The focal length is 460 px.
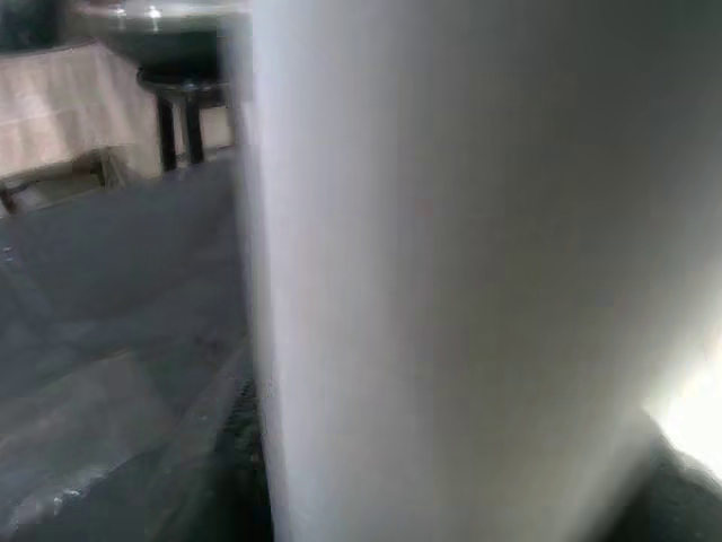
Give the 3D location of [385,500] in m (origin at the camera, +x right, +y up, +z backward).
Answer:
(0.003, -0.033, -0.063)

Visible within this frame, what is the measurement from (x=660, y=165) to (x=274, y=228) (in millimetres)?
80

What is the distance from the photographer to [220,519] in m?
0.07

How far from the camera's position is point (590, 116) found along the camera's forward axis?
73 mm

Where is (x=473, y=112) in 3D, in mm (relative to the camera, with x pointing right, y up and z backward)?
(18, 25, -73)

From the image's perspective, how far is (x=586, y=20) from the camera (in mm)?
72

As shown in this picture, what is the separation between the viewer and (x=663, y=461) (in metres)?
0.06

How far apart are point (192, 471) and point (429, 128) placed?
68mm

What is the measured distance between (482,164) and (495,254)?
0.053 feet

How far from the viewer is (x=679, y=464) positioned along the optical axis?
0.216ft

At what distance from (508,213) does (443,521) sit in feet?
0.15

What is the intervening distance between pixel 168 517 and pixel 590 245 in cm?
7.5

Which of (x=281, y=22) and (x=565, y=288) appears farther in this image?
(x=281, y=22)

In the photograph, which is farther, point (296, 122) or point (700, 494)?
point (296, 122)

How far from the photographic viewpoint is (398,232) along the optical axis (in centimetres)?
7.1

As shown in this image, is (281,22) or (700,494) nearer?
(700,494)

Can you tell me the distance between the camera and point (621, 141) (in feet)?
0.24

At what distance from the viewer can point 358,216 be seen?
77 mm

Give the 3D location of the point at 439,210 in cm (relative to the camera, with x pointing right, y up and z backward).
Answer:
(1.2, 0.9, -7.3)

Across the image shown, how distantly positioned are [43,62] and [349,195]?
3.401 ft

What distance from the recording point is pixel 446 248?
0.221 ft
